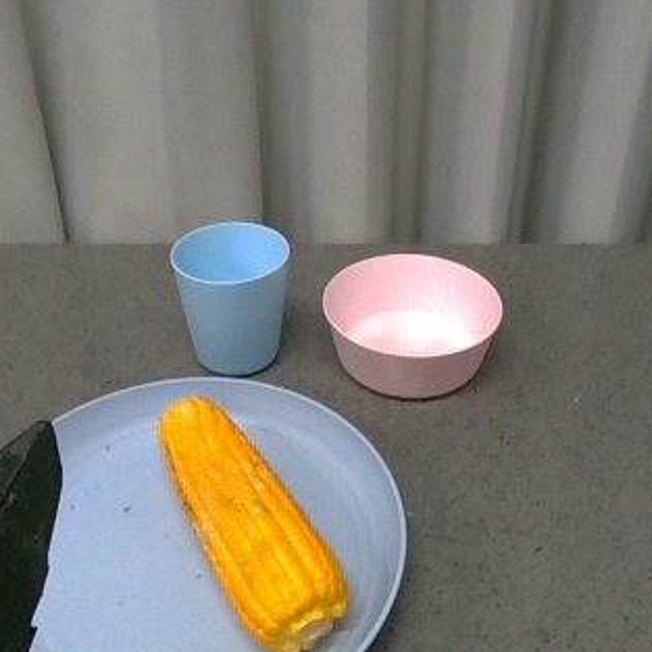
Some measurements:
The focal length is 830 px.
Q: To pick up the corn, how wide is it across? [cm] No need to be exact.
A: 5 centimetres
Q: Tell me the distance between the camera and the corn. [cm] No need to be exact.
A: 39 centimetres
